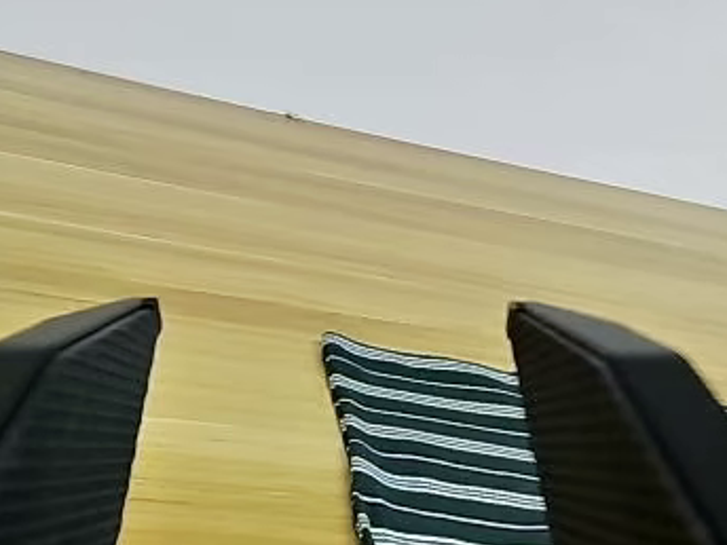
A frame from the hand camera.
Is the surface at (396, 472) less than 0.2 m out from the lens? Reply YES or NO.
NO.
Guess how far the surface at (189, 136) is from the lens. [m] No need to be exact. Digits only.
0.65
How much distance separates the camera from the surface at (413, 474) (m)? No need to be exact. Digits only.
0.31
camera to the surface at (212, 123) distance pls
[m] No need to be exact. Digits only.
0.71
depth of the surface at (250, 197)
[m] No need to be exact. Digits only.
0.56
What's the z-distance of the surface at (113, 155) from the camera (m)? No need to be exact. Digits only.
0.54
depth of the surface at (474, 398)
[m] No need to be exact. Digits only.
0.38
